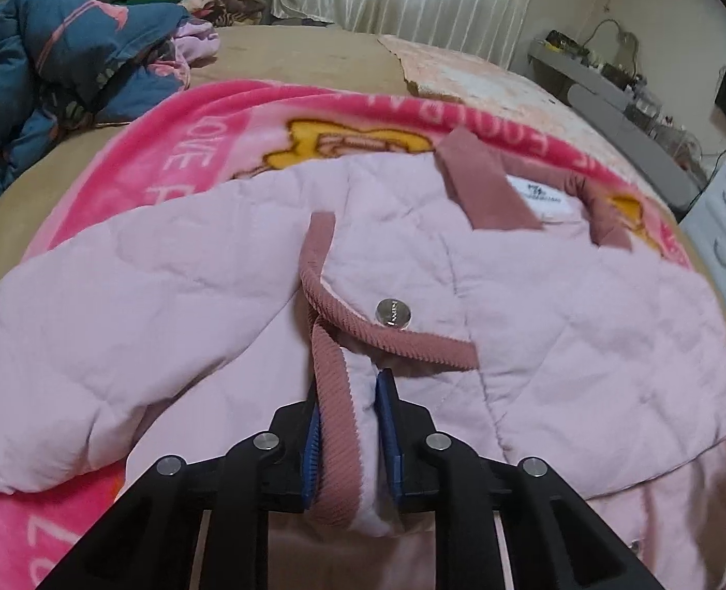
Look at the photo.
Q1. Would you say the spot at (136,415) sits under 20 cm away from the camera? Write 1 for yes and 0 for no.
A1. 1

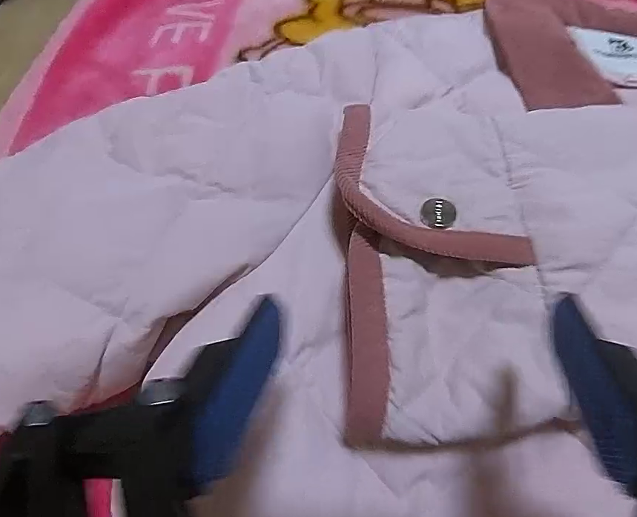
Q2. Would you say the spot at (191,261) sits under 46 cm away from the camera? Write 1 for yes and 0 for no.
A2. 1

